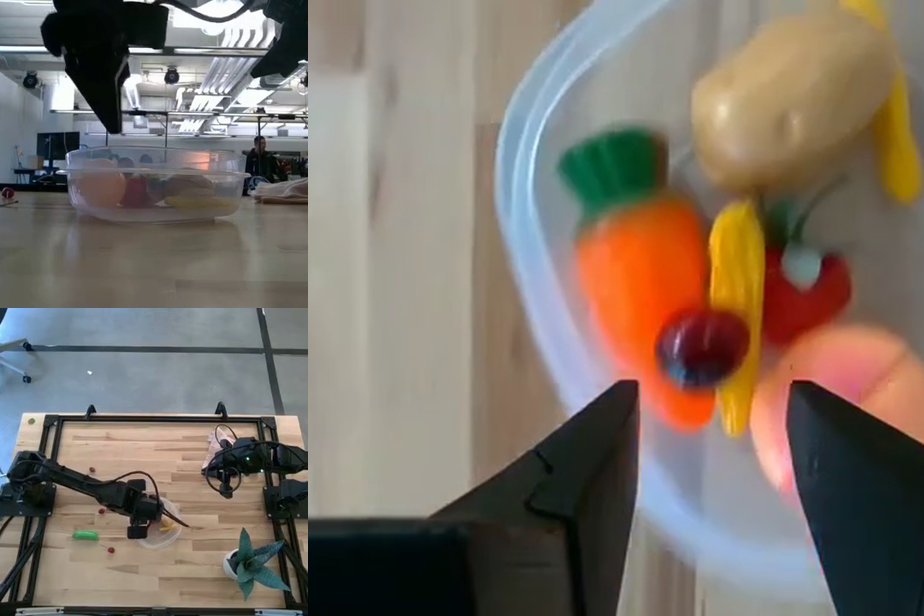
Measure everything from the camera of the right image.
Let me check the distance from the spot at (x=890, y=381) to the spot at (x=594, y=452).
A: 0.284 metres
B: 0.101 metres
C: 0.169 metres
B
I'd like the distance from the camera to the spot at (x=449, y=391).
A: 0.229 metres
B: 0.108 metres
A
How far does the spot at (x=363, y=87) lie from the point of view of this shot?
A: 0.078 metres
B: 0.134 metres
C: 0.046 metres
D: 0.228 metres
D
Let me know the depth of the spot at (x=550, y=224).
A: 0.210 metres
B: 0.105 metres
A
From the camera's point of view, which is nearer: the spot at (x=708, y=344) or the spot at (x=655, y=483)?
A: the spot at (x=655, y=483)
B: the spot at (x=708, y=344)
B
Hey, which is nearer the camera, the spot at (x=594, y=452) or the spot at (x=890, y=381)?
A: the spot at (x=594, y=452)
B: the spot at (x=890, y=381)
A
